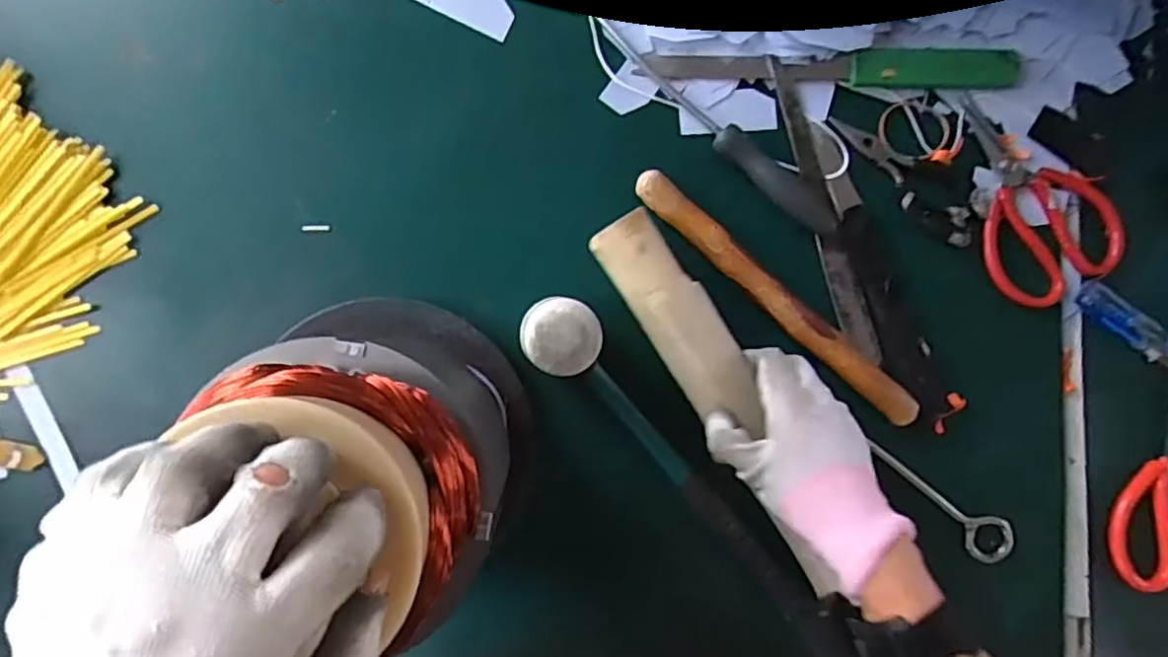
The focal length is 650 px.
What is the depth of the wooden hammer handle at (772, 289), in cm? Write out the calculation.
Opposite edges: (639, 177), (913, 421)
Physical size across the view ≈ 25.7 cm
Apparent size = sqrt((913 - 639)^2 + (421 - 177)^2) = 367 px
Depth = focal length * physical size / apparent size = 650 * 25.7 / 367 = 45.5 cm
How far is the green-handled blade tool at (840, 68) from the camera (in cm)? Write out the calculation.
Opposite edges: (650, 68), (1022, 68)
Physical size across the view ≈ 26.3 cm
Apparent size = 1022 - 650 = 372 px
Depth = focal length * physical size / apparent size = 650 * 26.3 / 372 = 46.0 cm
